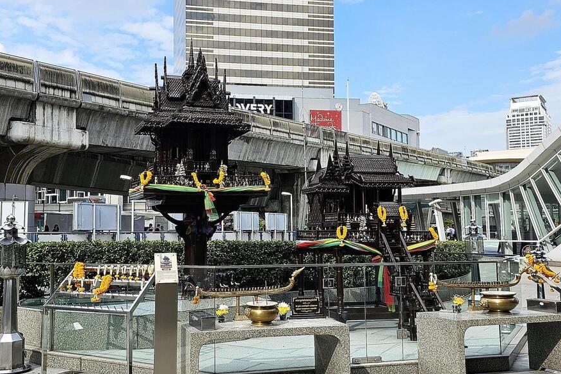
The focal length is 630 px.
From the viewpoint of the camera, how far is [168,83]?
19422mm

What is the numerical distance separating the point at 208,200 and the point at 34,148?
17141 millimetres

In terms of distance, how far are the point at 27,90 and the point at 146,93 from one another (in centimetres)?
755

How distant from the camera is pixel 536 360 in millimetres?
11578

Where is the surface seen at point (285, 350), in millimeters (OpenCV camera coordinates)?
(72, 2777, 10729)

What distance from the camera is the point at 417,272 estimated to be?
15.8 meters

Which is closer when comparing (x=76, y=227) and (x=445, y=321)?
(x=445, y=321)

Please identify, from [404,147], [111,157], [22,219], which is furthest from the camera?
[404,147]

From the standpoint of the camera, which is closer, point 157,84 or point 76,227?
point 157,84

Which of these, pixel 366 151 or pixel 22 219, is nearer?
pixel 22 219

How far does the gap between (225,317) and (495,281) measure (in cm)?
595

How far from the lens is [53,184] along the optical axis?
39265mm

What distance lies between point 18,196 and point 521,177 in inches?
1320

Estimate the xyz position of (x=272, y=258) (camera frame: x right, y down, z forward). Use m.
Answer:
(-0.31, 2.63, 23.17)

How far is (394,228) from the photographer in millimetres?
16758

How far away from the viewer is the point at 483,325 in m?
10.3

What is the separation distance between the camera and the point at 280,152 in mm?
47005

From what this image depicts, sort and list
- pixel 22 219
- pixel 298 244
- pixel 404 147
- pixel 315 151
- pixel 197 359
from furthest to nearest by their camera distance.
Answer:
pixel 404 147
pixel 315 151
pixel 298 244
pixel 22 219
pixel 197 359

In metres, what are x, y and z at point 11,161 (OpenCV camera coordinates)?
(-13.88, -1.34, 31.48)

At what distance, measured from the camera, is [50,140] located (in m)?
30.3

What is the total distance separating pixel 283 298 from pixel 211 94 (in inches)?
406

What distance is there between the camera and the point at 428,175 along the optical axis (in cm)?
6812

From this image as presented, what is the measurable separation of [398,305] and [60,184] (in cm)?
3170
